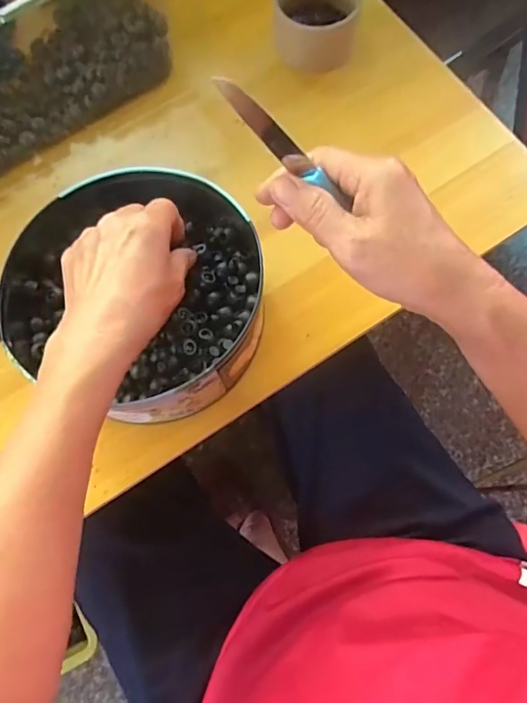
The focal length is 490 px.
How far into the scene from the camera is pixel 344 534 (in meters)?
0.48

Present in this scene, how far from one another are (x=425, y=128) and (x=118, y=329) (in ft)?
1.20

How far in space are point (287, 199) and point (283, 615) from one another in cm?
28.6

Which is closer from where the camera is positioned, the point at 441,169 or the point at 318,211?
the point at 318,211

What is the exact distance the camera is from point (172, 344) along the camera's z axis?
390 mm

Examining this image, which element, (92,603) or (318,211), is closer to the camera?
(318,211)

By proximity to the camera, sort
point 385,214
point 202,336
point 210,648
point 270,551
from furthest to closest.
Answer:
point 270,551
point 210,648
point 202,336
point 385,214

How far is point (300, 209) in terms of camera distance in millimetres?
282

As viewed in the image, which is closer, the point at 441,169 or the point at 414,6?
the point at 441,169

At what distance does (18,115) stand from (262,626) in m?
0.49

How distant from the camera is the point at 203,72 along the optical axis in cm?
49.2

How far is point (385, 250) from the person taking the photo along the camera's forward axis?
0.26 m

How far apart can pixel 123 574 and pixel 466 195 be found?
47.4cm

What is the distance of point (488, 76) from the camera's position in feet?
3.69

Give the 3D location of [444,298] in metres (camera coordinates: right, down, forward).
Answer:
(0.097, -0.028, 0.266)

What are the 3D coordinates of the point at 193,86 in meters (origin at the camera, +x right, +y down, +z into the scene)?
(-0.070, -0.265, 0.489)

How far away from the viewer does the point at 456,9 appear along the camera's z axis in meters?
1.23

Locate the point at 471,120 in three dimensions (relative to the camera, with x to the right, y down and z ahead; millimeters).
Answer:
(197, -218, 467)

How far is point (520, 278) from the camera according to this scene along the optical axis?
98.5 cm

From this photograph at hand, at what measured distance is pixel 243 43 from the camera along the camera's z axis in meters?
0.50

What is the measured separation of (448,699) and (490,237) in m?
0.38

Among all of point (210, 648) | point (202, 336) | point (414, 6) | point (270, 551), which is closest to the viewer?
point (202, 336)

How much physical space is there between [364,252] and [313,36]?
0.33 meters
